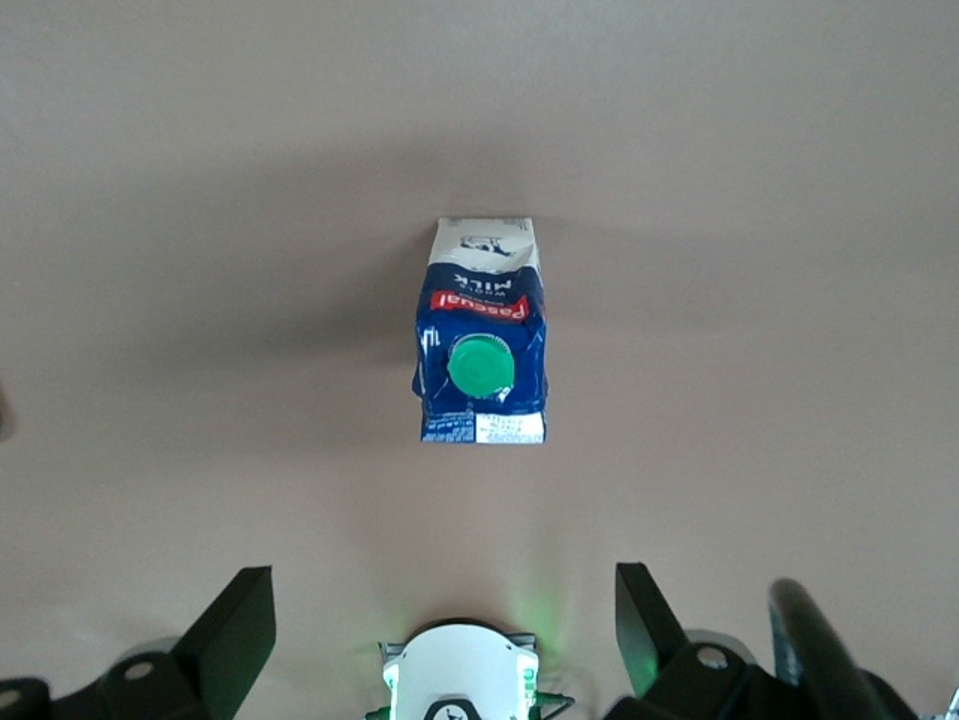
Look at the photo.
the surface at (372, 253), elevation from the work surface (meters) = 0.000
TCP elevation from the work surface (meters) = 0.349
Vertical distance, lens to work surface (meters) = 0.469
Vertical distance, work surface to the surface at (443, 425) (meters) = 0.196
